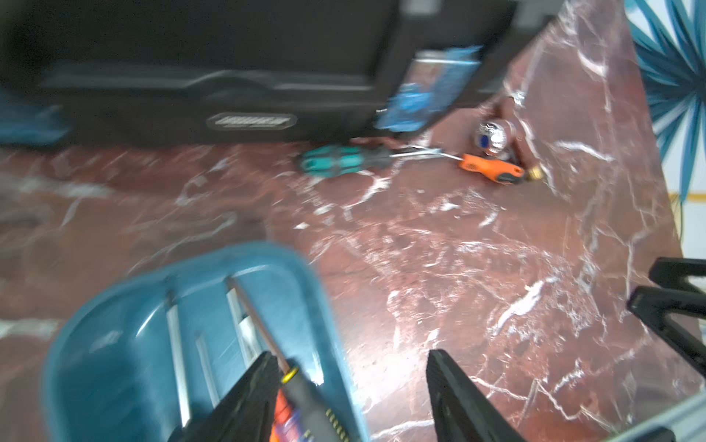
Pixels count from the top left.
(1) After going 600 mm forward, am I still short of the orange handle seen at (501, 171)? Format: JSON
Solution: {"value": false}
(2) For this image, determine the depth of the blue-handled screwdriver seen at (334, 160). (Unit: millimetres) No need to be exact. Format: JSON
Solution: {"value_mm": 239}
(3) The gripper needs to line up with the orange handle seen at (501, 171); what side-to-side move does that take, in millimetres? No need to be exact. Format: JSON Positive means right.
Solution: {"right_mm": 184}
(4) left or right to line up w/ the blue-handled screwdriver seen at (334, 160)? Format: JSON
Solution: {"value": "left"}
